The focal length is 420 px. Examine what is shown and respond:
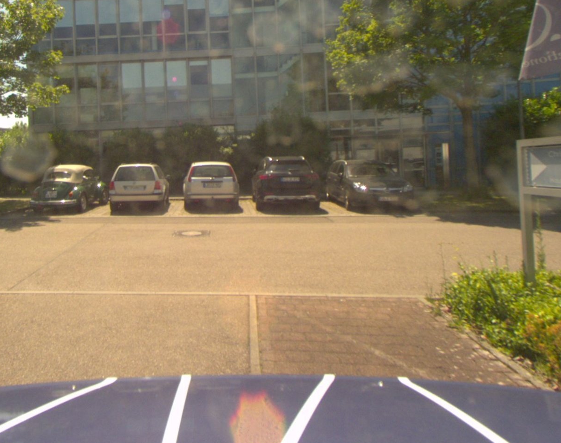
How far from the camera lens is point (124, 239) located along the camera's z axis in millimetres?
8922

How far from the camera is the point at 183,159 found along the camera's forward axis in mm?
17606

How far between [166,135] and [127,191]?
24.6 ft

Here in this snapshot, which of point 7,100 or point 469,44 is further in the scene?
point 469,44

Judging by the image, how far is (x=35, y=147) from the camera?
55.2 ft

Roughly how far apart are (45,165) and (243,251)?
12.8m

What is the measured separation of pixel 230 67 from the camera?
21.6 meters

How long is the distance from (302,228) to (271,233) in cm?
104

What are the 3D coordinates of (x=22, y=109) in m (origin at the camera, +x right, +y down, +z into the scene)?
(-9.80, -4.17, 14.11)

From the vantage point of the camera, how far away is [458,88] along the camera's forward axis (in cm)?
1289

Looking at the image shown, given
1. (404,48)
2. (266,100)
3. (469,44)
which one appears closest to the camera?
(469,44)

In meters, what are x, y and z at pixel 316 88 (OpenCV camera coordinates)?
(2.08, -8.38, 26.92)

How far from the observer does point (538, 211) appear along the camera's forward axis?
13.4 feet

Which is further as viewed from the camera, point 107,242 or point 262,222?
point 262,222

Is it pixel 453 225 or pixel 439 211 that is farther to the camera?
pixel 439 211

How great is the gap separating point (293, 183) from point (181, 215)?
3.45 m

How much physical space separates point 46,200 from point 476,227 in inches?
449

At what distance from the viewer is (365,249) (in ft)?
28.7

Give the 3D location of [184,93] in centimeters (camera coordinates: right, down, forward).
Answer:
(-511, -676, 2131)

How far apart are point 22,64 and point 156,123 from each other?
9162 millimetres

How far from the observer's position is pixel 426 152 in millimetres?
21653

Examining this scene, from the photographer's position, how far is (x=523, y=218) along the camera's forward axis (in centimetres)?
431

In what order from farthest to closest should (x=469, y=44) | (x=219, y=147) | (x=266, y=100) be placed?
(x=266, y=100) → (x=219, y=147) → (x=469, y=44)
